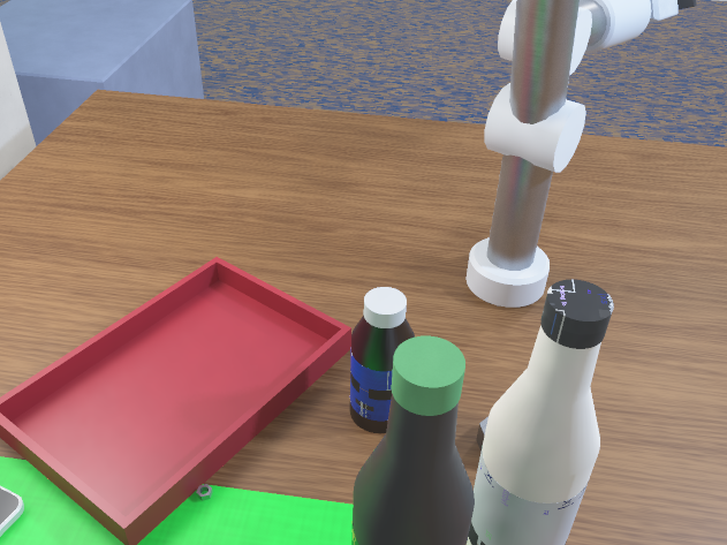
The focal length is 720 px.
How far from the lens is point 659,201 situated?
2.741 feet

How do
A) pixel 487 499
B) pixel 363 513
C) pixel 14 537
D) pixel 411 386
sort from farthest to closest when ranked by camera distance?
pixel 14 537 > pixel 487 499 > pixel 363 513 > pixel 411 386

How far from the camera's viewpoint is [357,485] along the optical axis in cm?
35.1

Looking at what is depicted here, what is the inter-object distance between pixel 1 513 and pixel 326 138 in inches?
23.42

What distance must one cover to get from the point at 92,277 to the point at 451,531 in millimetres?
490

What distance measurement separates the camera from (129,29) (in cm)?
157.1

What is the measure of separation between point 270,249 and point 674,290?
0.406 meters

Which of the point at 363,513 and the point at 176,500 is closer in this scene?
the point at 363,513

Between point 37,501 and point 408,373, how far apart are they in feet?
1.136

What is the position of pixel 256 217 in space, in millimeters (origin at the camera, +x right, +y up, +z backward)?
(-118, 61, -788)

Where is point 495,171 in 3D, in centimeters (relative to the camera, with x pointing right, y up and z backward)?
(16.2, 12.4, -88.0)

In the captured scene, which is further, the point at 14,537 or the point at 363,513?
the point at 14,537

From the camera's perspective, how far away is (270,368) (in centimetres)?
60.5

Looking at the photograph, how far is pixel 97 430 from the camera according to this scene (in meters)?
0.549

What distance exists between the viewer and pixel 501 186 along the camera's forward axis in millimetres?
628

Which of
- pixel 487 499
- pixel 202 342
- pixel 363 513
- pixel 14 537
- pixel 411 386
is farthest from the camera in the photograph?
pixel 202 342

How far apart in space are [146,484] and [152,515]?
1.43 inches

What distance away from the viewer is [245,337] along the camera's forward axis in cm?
63.4

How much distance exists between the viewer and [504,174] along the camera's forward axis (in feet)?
2.036

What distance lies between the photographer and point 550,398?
13.84 inches

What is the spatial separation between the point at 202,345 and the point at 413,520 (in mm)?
343

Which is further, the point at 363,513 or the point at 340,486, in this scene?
the point at 340,486

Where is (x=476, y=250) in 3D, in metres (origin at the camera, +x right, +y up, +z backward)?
(0.109, 0.021, -0.691)
